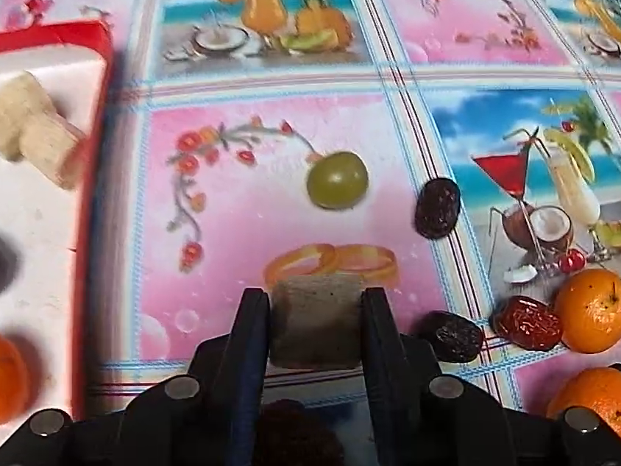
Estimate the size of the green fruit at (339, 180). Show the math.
Physical span: about 2.6 cm
Edge pixels: (307, 180), (368, 180)
Apparent span = 368 - 307 = 61 px
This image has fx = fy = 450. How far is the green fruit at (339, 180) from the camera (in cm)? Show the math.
Depth = focal length * physical span / apparent span = 450 * 2.6 / 61 = 19.2 cm
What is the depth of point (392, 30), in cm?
27.1
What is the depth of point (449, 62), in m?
0.26
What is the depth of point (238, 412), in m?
0.07
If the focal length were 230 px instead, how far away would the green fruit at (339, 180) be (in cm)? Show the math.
Depth = focal length * physical span / apparent span = 230 * 2.6 / 61 = 9.8 cm
